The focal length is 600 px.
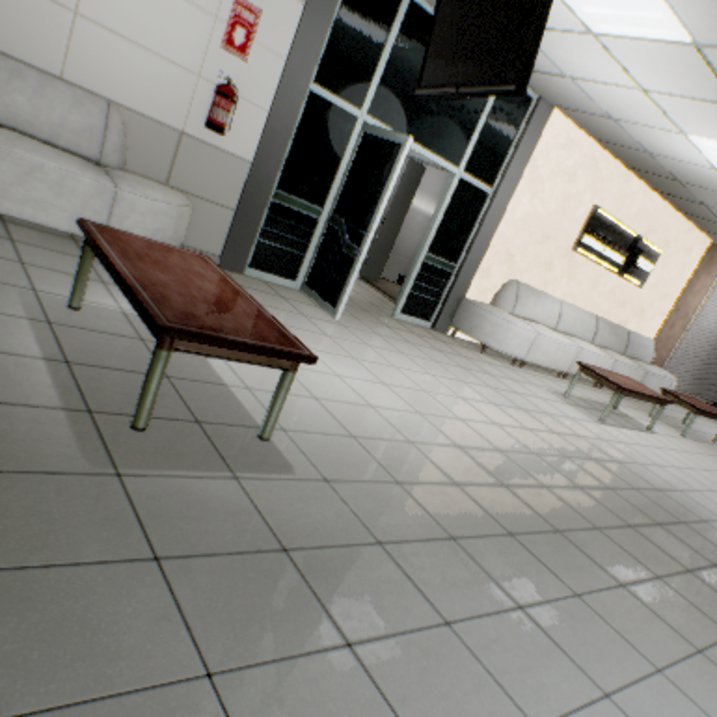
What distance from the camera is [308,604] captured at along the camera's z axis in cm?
206

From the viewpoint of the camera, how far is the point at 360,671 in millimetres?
1845

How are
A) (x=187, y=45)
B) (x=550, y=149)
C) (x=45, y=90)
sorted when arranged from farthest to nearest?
(x=550, y=149) > (x=187, y=45) > (x=45, y=90)

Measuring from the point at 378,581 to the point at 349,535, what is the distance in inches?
11.9

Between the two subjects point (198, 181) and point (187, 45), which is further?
point (198, 181)

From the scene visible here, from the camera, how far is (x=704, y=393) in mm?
14484

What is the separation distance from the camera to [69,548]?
1912mm

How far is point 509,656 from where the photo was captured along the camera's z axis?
2.19m

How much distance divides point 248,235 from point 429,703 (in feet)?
18.2

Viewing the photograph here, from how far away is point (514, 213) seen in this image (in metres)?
8.47

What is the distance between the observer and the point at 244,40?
5.85 metres

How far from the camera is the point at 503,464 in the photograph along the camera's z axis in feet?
14.2

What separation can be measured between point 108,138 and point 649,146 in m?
6.18

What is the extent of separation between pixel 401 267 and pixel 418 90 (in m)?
7.81

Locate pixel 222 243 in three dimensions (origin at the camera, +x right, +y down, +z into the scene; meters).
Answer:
(-1.38, -1.16, 6.54)

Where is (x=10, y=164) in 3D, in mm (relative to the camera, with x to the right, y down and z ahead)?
(-2384, -1306, 4539)

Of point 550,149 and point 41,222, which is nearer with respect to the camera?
point 41,222

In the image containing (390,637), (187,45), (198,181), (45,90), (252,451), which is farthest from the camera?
(198,181)

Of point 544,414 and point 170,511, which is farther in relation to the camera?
point 544,414

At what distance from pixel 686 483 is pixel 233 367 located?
514cm

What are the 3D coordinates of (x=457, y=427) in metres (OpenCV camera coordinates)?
(0.81, 0.57, 4.72)

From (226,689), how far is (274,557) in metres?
0.66

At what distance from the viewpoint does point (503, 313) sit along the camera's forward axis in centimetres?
842
